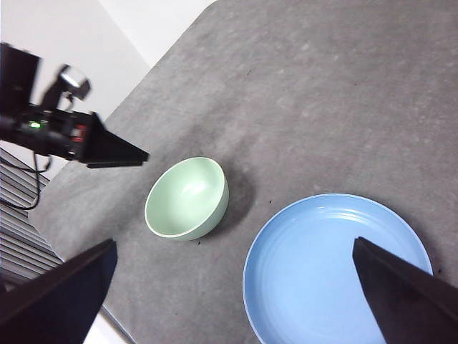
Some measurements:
When the blue plate at pixel [304, 297] is moved to the green bowl at pixel [187, 201], does it go right or left in the photo?
1: left
2: right
Answer:
1
Moving the green bowl at pixel [187, 201] so it sits at the blue plate at pixel [304, 297]: farther from the camera, or closer to the camera?
1: closer
2: farther
Answer:
1
In the image, going from the blue plate at pixel [304, 297] to the green bowl at pixel [187, 201], is the direction up or down?
1: up
2: down
Answer:
1
Is the green bowl at pixel [187, 201] narrower than a width of 30 centimeters?
1: No
2: Yes
Answer:
2
